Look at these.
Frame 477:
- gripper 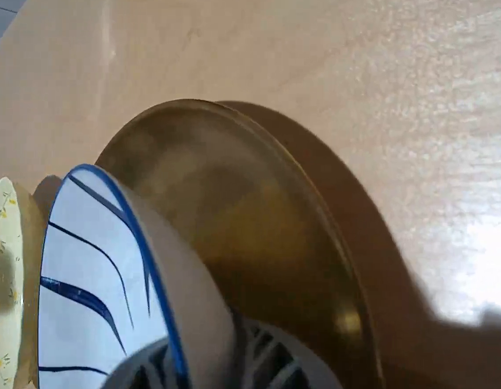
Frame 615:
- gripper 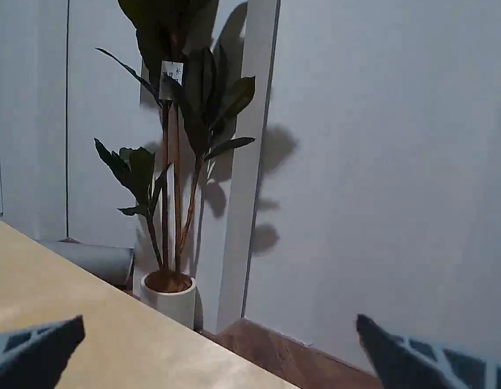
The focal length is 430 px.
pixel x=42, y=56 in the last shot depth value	214.9 cm
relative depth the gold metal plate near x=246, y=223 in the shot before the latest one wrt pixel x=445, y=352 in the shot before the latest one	4.7 cm
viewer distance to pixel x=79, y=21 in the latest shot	218.3 cm
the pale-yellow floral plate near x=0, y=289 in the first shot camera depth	38.1 cm
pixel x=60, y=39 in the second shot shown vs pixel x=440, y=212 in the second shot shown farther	Pixel x=60, y=39 in the second shot shown
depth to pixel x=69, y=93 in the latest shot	231.6 cm
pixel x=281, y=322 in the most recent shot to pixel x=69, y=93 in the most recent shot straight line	166.4 cm
